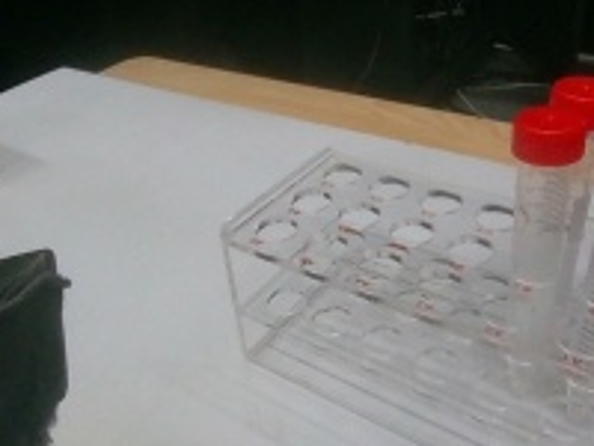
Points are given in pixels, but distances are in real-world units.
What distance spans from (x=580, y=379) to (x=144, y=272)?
0.246m

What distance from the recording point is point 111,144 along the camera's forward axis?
0.508 meters

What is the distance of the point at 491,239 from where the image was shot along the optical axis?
0.788 feet

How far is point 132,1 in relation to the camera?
159.8 cm

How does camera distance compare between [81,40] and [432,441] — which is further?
[81,40]

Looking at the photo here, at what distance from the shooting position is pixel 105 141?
51.2 centimetres

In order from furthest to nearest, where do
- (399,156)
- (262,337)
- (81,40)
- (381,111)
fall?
(81,40), (381,111), (399,156), (262,337)

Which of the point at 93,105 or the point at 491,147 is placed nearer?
the point at 491,147

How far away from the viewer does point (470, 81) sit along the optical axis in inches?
81.30

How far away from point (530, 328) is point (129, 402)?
0.574ft

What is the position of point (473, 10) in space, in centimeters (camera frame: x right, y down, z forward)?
(54.5, -65.4, 199.3)

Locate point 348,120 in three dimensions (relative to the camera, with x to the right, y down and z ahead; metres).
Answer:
(0.044, -0.086, 0.543)

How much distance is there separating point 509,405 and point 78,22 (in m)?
1.450

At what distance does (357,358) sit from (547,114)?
0.139 metres

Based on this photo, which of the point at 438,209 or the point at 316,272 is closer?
the point at 316,272

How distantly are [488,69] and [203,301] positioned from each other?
78.95 inches

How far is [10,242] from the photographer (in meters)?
0.403

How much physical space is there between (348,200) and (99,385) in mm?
142

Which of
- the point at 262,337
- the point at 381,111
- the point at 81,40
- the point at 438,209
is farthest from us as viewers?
the point at 81,40

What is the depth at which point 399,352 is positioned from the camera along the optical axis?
0.272 metres

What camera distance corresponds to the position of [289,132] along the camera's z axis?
1.611ft

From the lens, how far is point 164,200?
1.393ft

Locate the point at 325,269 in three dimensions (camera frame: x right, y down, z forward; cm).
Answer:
(1.0, 1.7, 23.8)
